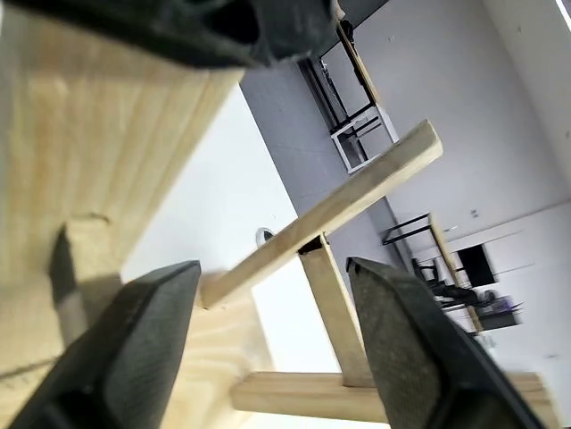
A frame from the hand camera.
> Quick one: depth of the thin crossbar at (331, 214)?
~164 mm
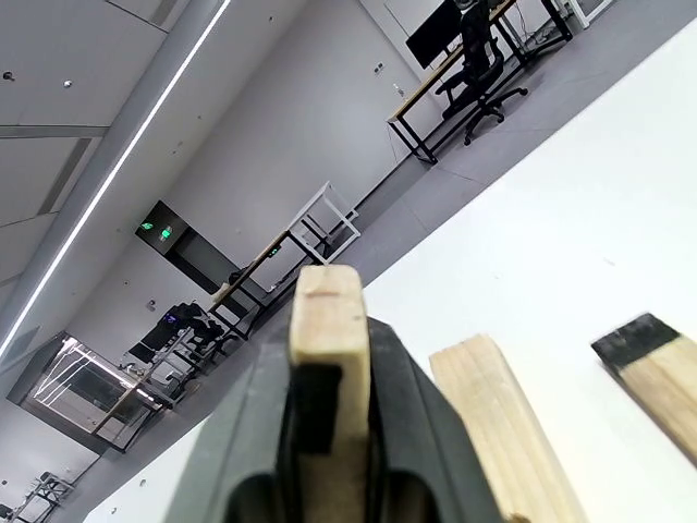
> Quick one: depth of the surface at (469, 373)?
~188 mm
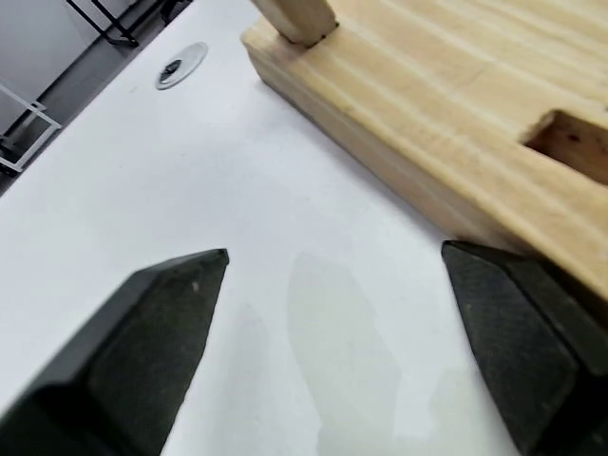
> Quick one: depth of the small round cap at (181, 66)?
~271 mm
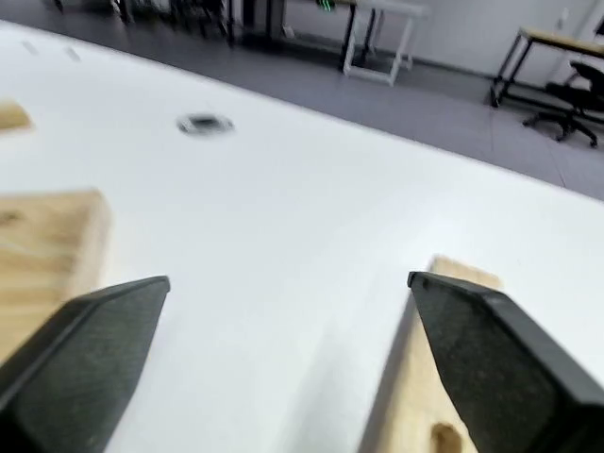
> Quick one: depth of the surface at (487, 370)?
~62 mm
